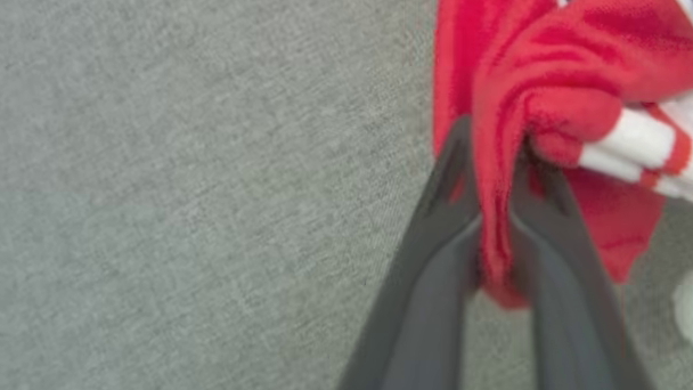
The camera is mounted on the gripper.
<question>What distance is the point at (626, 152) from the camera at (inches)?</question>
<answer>around 4 in</answer>
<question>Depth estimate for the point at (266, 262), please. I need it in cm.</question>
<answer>around 17 cm</answer>
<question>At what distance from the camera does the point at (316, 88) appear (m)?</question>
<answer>around 0.17 m</answer>
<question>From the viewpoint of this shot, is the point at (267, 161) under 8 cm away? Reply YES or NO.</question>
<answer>NO</answer>
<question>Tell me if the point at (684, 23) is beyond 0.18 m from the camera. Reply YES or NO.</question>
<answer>NO</answer>
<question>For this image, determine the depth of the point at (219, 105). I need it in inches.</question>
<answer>around 7 in</answer>
